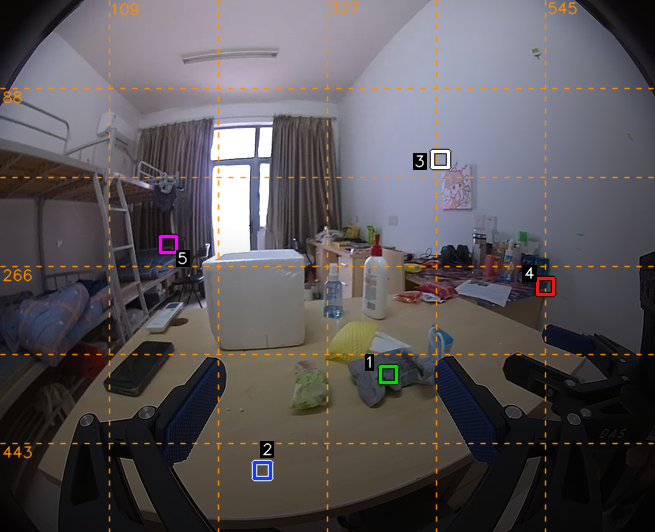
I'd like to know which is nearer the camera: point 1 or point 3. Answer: point 1
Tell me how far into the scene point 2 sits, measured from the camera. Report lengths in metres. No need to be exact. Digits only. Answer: 0.18
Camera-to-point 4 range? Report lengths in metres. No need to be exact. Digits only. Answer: 0.86
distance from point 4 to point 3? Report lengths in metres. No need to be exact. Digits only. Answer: 1.14
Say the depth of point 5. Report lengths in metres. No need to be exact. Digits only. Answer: 3.17
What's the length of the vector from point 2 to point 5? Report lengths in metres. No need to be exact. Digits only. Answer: 3.85
